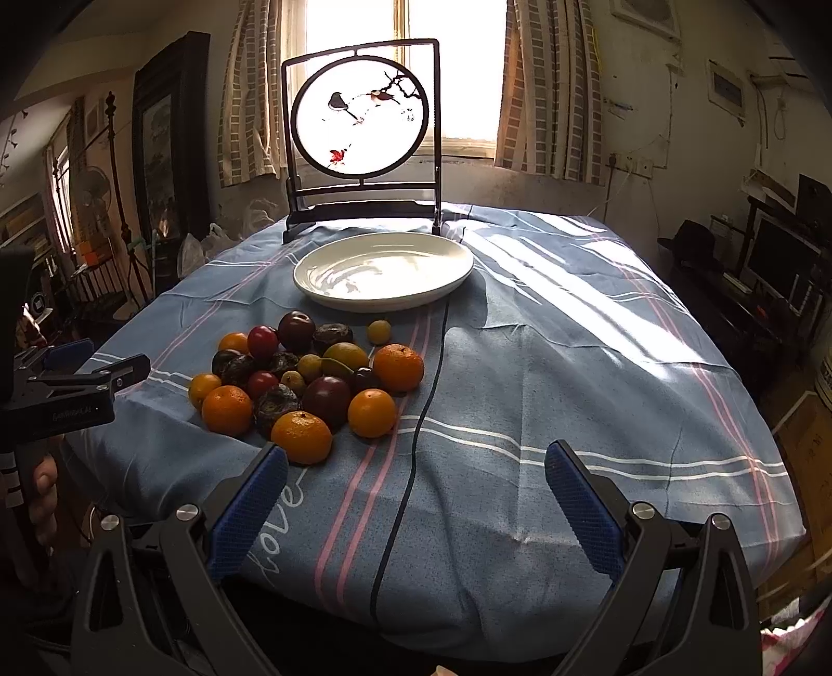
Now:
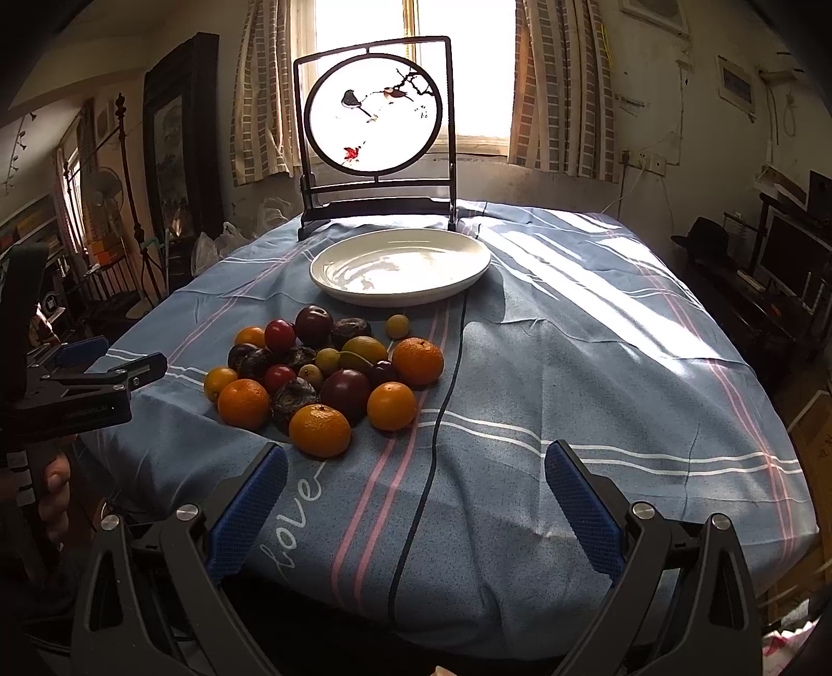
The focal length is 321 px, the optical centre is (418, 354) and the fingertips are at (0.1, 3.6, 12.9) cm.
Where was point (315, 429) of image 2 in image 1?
[296, 436]
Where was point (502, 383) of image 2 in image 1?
[482, 389]
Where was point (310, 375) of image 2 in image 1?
[292, 381]
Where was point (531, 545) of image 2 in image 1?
[509, 551]
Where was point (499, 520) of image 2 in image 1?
[478, 527]
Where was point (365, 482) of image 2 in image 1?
[346, 489]
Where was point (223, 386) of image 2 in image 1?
[207, 392]
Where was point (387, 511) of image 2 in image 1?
[367, 517]
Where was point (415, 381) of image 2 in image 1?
[396, 388]
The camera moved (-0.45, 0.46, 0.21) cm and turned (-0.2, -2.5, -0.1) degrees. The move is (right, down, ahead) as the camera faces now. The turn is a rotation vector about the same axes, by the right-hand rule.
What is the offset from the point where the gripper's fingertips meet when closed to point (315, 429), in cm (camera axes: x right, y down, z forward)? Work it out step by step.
Same point in image 1: (296, 436)
Lens distortion: small
With the camera's turn undone = (296, 436) rotated by (0.2, 2.5, 0.1) degrees = (312, 433)
Parallax in y = 433 - 429 = 4 px, too small to triangulate
Depth ~ 19.9 cm
Right of the camera ~ -6.7 cm
Down from the camera ~ 4.9 cm
From the fingertips = (right, down, depth) - fingertips = (-6.7, 4.9, 19.9) - (0.1, 3.6, 12.9) = (-6.8, 1.3, 7.0) cm
Between the fingers? no
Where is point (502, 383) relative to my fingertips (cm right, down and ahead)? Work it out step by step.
Same point in image 1: (482, 389)
Lens distortion: small
With the camera's turn undone = (482, 389) rotated by (0.2, 2.5, 0.1) degrees = (497, 388)
Parallax in x = 497 - 502 = -5 px, too small to triangulate
Depth ~ 25.9 cm
Right of the camera ~ 7.0 cm
Down from the camera ~ 2.4 cm
From the fingertips = (right, down, depth) - fingertips = (7.0, 2.4, 25.9) - (0.1, 3.6, 12.9) = (6.9, -1.2, 13.0) cm
Between the fingers? no
